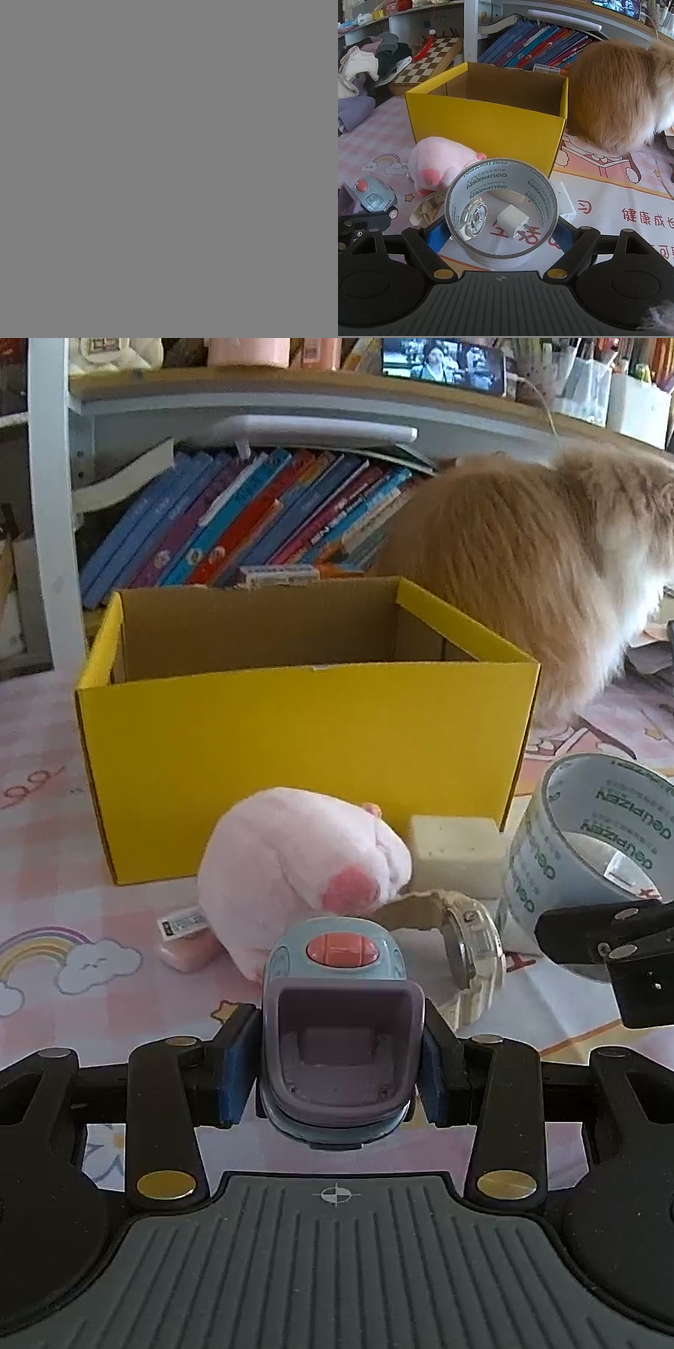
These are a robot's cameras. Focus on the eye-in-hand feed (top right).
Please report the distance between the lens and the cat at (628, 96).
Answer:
30.8 cm
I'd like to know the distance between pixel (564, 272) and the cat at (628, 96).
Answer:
38.0 cm
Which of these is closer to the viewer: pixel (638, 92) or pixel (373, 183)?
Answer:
Pixel (373, 183)
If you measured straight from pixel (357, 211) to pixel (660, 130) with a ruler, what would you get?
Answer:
53.3 cm
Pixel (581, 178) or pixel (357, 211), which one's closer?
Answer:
Pixel (357, 211)
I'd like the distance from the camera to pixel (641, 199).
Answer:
28.7 cm
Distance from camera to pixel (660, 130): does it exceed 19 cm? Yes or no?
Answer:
Yes
